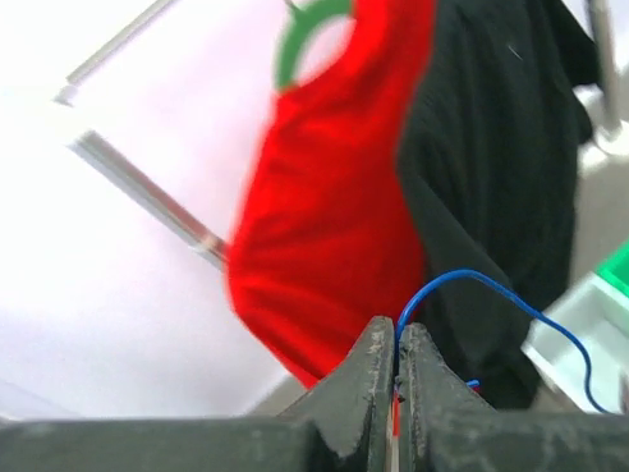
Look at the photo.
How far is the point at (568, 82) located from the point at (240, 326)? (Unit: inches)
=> 21.4 inches
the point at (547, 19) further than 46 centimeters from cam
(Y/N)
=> Y
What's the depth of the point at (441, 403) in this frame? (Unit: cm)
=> 8.4 centimeters
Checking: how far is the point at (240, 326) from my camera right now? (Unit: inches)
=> 31.7 inches
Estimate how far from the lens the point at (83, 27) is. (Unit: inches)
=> 22.7 inches
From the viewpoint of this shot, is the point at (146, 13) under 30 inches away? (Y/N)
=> Y
